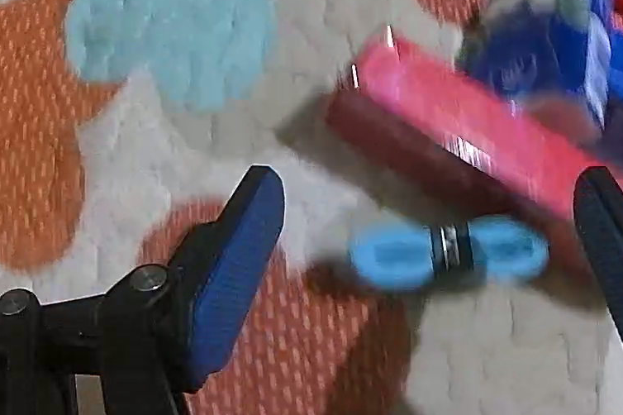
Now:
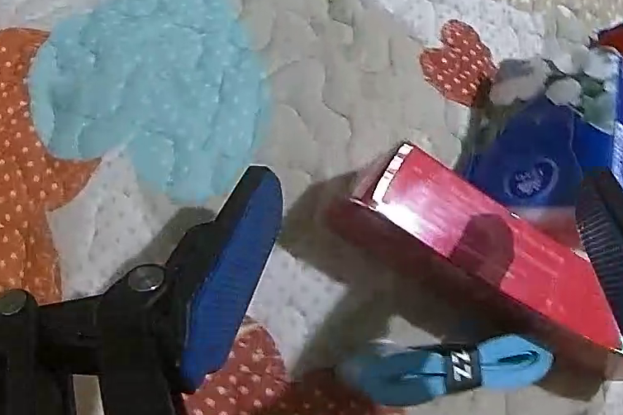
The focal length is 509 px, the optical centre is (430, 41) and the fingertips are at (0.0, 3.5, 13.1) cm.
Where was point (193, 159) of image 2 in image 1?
[208, 73]
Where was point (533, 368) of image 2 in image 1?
[529, 258]
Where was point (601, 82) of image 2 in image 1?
out of view
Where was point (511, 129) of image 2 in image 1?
[496, 36]
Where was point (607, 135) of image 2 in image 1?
[584, 32]
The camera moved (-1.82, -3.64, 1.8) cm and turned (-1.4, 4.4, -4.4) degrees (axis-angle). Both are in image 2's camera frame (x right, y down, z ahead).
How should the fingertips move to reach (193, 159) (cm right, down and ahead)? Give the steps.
In image 1: (208, 73)
Lens distortion: too large to triangulate
Estimated depth ≈ 14.7 cm
Right of the camera ≈ -7.6 cm
Down from the camera ≈ 3.8 cm
Offset = (right, down, depth) - fingertips = (-7.6, 3.8, 14.7) - (0.0, 3.5, 13.1) = (-7.6, 0.3, 1.6) cm
Between the fingers? no
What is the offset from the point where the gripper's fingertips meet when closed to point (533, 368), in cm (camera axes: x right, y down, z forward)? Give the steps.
In image 1: (529, 258)
Lens distortion: too large to triangulate
Estimated depth ≈ 13.2 cm
Right of the camera ≈ 3.2 cm
Down from the camera ≈ 10.2 cm
Offset = (right, down, depth) - fingertips = (3.2, 10.2, 13.2) - (0.0, 3.5, 13.1) = (3.2, 6.7, 0.1) cm
Between the fingers? no
